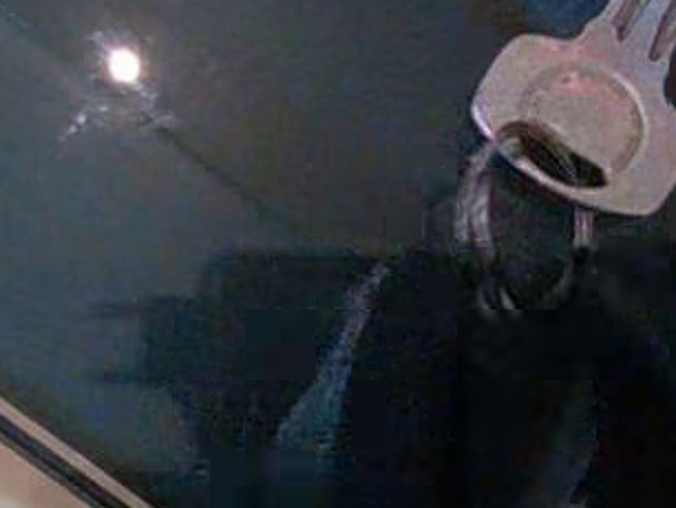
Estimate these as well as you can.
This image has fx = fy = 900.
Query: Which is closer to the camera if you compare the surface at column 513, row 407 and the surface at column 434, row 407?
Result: the surface at column 434, row 407
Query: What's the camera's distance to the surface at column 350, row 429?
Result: 7.1 cm
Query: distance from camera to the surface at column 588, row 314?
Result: 8.8 cm
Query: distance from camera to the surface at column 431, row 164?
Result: 11.1 cm
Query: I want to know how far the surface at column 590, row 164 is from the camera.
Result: 10.8 cm
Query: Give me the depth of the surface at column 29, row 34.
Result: 11.5 cm
